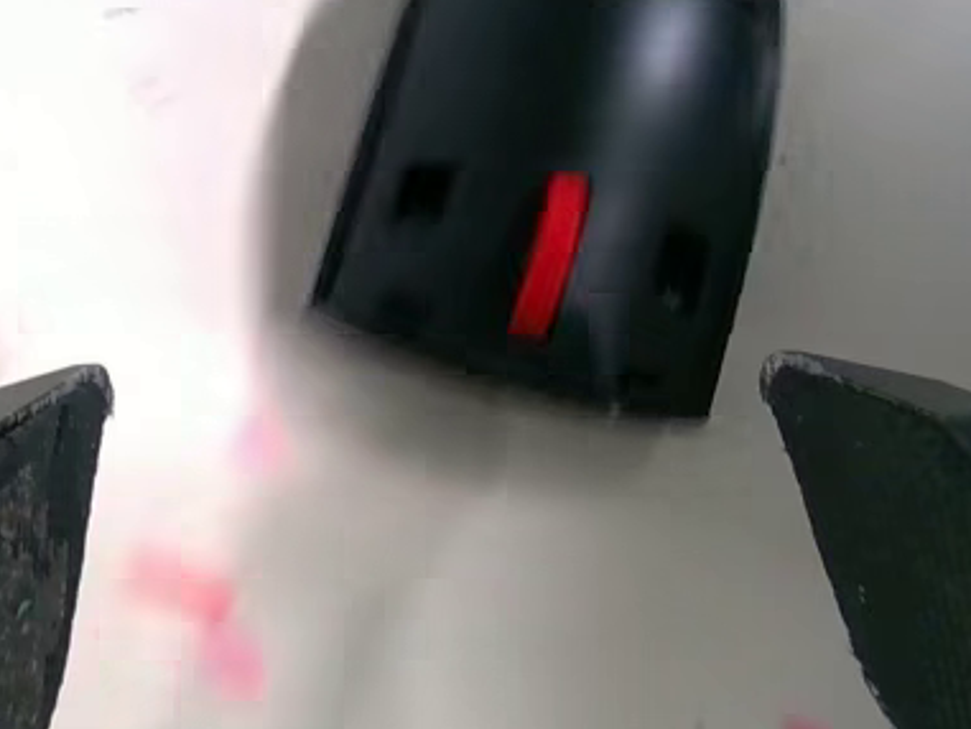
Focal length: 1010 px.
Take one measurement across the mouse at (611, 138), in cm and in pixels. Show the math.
Actual size: about 5.9 cm
Edge pixels: (379, 72), (762, 181)
Apparent size = sqrt((762 - 379)^2 + (181 - 72)^2) = 398 px
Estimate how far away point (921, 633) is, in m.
0.08
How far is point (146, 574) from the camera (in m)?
0.13
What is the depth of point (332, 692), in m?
0.13
